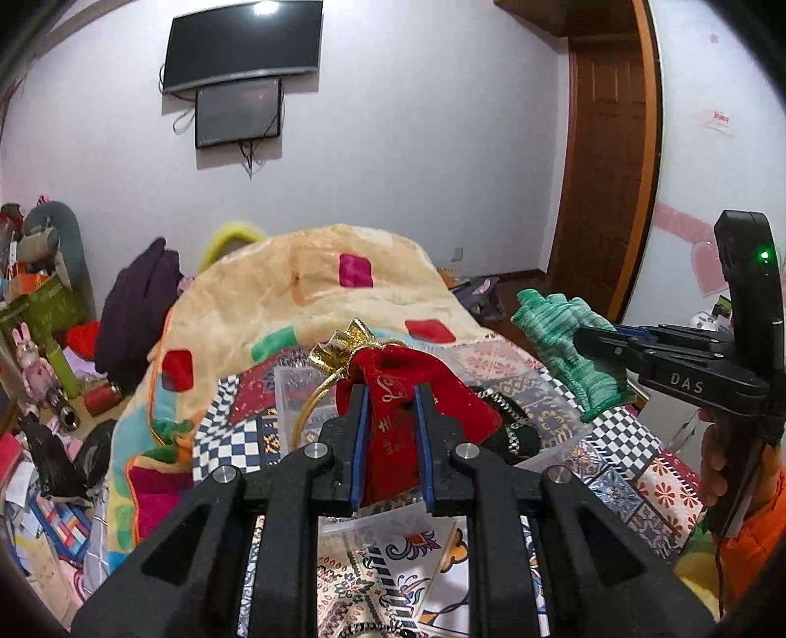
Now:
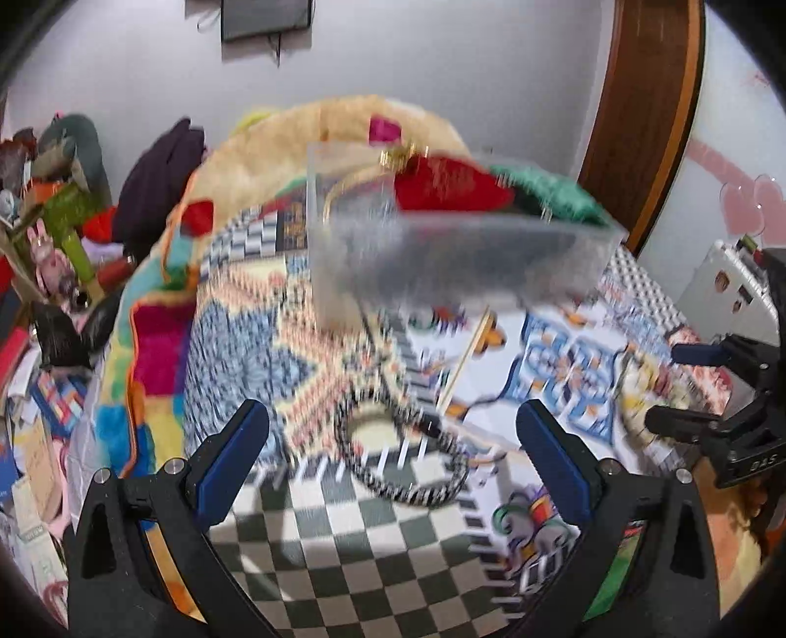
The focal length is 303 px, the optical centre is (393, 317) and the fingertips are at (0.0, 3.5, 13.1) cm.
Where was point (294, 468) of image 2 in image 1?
out of view
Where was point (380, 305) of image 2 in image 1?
[361, 541]
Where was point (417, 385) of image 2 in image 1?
[396, 602]
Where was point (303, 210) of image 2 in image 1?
[277, 420]
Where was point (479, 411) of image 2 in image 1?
[445, 614]
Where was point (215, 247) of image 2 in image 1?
[204, 435]
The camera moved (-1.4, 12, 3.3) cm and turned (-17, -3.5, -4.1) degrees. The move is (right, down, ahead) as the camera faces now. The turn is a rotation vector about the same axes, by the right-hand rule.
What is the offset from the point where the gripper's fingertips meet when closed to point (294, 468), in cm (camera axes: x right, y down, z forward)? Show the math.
Match in image 1: out of view, so can't triangulate
Depth by eye ≈ 12.8 cm
Right of the camera ≈ -4.8 cm
Down from the camera ≈ 7.3 cm
From the fingertips = (right, down, depth) - fingertips = (-4.8, 7.3, 12.8) - (0.0, 3.5, 13.1) = (-4.8, 3.8, -0.3) cm
Would closing now pinch that exact spot? no
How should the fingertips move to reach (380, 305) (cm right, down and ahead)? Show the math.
Match in image 1: (361, 541)
Lens distortion: too large to triangulate
Depth by eye ≈ 19.4 cm
Right of the camera = (x - centre x) × depth / focal length = (380 - 393) × 19.4 / 303 = -0.8 cm
Down from the camera = (y - centre y) × depth / focal length = (305 - 317) × 19.4 / 303 = -0.8 cm
From the fingertips = (right, down, depth) - fingertips = (-0.8, -0.8, 19.4) - (0.0, 3.5, 13.1) = (-0.8, -4.3, 6.3) cm
Would closing now pinch that exact spot? no
